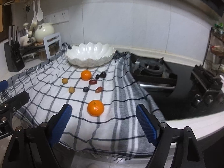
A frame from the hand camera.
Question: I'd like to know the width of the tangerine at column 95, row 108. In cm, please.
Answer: ~4.6 cm.

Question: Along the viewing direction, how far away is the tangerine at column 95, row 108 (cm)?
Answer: ~24.4 cm.

